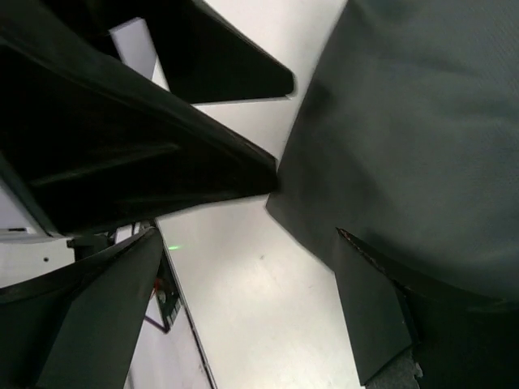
whats the distance to the grey cloth @ x=401, y=157 from the gripper fingers
Give it in inches. Just the number. 3.8
